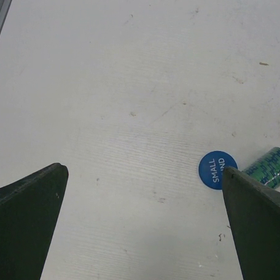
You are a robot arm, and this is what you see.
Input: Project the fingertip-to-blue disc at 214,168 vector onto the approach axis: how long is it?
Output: Roughly 105 millimeters
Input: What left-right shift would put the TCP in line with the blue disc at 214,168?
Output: 83 millimeters to the right
